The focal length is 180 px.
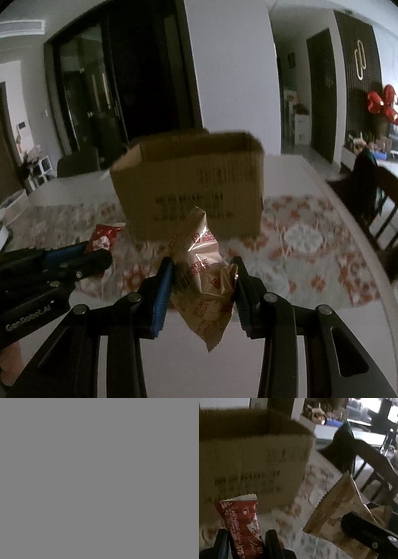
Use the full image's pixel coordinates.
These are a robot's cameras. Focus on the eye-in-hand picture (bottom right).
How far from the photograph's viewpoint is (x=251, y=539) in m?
0.11

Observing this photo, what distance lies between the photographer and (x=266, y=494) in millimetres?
294

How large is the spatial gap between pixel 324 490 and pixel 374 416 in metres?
3.59

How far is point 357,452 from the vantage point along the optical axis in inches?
27.14

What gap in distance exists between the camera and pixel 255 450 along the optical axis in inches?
8.99

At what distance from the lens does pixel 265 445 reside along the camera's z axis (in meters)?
0.23

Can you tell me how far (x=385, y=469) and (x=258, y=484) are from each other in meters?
0.50

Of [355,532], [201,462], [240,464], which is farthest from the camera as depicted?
[240,464]

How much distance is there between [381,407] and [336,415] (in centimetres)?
146.1

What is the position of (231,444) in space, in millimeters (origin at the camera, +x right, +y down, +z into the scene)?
(-77, -41, 202)

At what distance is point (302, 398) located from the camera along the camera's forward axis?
250.3 centimetres

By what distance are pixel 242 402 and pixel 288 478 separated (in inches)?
48.76

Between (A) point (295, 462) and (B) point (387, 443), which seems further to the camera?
(B) point (387, 443)

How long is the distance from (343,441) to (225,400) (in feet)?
3.19

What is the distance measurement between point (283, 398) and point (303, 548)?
301.7 centimetres

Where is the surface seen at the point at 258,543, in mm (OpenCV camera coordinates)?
(-24, 41, 108)

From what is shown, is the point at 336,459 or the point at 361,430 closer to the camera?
the point at 336,459

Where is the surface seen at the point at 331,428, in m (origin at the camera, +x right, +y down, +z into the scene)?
(0.474, -0.677, 2.426)

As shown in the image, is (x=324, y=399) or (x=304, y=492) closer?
(x=304, y=492)

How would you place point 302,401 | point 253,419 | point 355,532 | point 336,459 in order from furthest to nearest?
point 302,401 → point 336,459 → point 253,419 → point 355,532

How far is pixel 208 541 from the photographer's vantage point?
9.30 inches

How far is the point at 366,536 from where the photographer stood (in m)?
0.12

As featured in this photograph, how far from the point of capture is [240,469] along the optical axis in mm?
231
